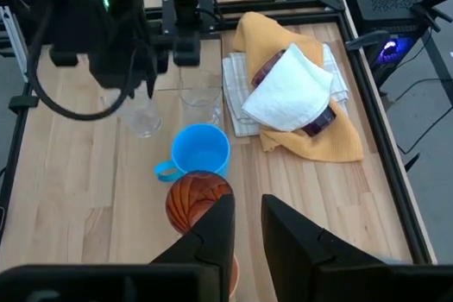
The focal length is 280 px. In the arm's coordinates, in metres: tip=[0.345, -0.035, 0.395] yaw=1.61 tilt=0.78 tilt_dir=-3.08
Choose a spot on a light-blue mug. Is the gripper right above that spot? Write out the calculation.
Light-blue mug: at (201, 149)
Spot straight below the gripper: (235, 265)
Offset right in the image ≈ -0.058 m
Offset up in the image ≈ 0.185 m
Image right, in the arm's axes = (cos(yaw), sin(yaw)) = (cos(1.61), sin(1.61)) = (-0.039, 0.999)
Image up, in the arm's axes = (-sin(yaw), cos(yaw)) = (-0.999, -0.039)
Move = offset right × image right + offset up × image up = -0.058 × (-0.039, 0.999) + 0.185 × (-0.999, -0.039) = (-0.183, -0.065) m
Goal = tip + move = (0.345, -0.035) + (-0.183, -0.065) = (0.162, -0.100) m
Distance to move = √((-0.183)² + (-0.065)²) = 0.194 m
Lined up (within 0.02 m)? 0.194 ≥ 0.02, so no
